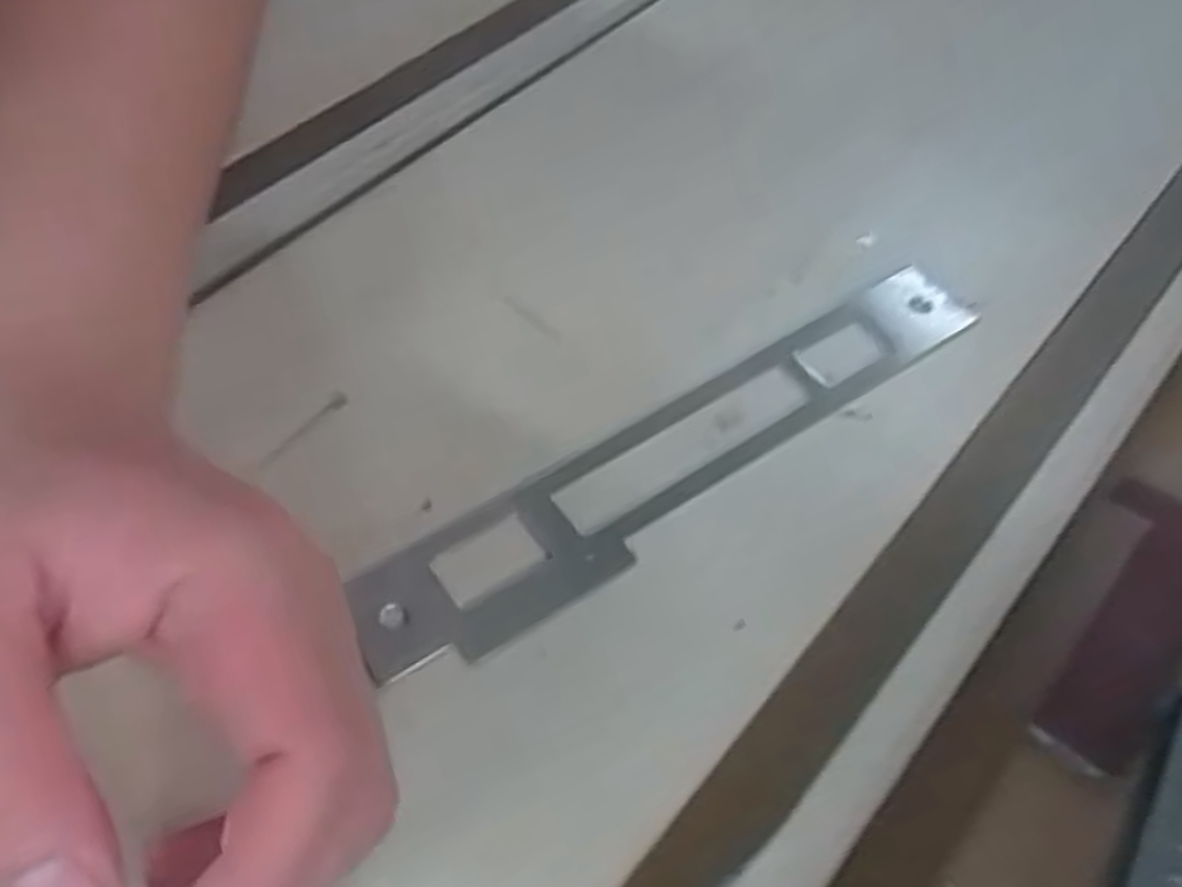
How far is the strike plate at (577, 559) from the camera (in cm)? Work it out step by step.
Edges: (360, 648), (969, 307)
Physical size ≈ 20.3 cm
Size in pixels = √((969 − 360)² + (648 − 307)²) = 698 px
Focal length ≈ 1030 px
Depth = focal length × physical size / size in pixels = 1030 × 20.3 / 698 = 30.0 cm
